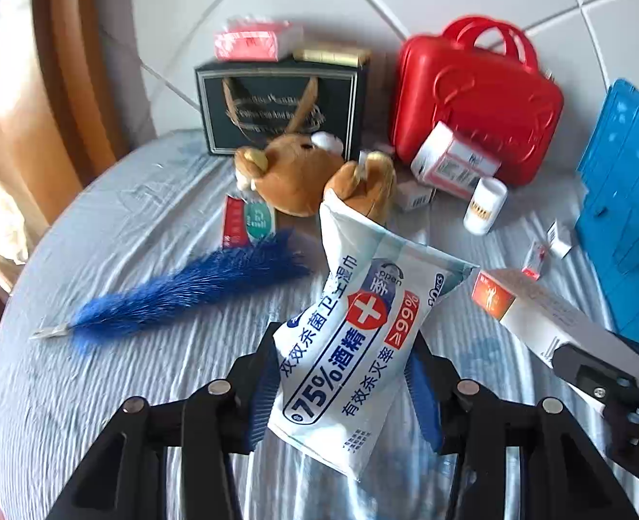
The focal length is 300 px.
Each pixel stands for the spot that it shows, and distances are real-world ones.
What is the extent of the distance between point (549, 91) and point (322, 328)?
0.509 metres

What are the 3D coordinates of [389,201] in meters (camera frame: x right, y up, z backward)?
(0.080, 0.067, -0.329)

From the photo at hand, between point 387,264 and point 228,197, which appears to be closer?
point 387,264

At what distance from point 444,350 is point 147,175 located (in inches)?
22.01

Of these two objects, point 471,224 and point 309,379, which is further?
point 471,224

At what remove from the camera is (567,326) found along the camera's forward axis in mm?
116

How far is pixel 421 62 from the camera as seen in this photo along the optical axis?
327mm

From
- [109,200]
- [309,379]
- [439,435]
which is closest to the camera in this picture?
[439,435]

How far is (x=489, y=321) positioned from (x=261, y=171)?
31.1 centimetres

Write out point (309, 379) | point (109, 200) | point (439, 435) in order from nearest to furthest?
1. point (439, 435)
2. point (309, 379)
3. point (109, 200)

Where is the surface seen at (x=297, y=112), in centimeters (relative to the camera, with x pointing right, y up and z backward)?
(-3.4, 21.4, -39.5)

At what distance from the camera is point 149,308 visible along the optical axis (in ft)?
0.913

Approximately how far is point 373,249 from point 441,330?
0.772 ft

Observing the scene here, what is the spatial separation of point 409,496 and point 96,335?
36.4 cm

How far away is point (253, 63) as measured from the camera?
36.1cm

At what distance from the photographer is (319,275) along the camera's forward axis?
0.335 m

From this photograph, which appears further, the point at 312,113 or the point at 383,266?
the point at 312,113

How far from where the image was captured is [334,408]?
0.084 meters

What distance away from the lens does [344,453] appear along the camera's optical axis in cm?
8.8

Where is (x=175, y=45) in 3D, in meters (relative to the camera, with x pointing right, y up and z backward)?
(-0.309, 0.438, -0.441)

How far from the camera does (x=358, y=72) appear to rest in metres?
0.350

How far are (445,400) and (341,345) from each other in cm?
3.4

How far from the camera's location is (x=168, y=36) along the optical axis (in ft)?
1.388
